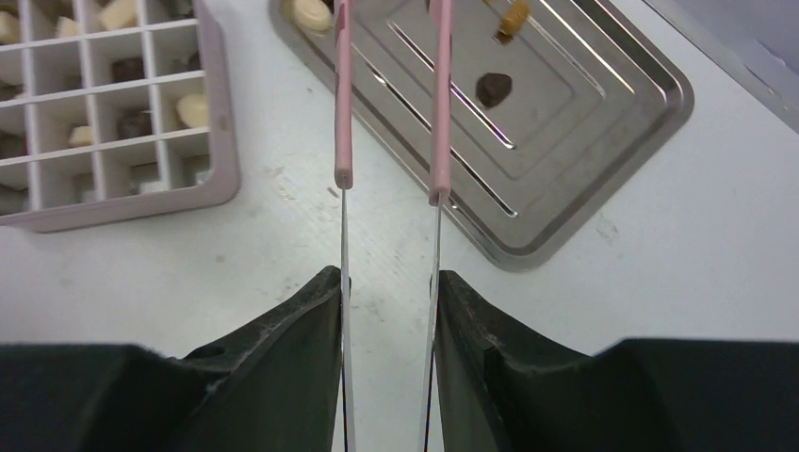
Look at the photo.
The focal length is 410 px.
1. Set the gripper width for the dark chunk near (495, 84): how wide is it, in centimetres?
3 cm
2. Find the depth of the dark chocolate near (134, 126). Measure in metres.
0.33 m
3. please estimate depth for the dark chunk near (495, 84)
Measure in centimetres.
36 cm
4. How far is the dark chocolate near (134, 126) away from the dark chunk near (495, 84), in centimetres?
31 cm
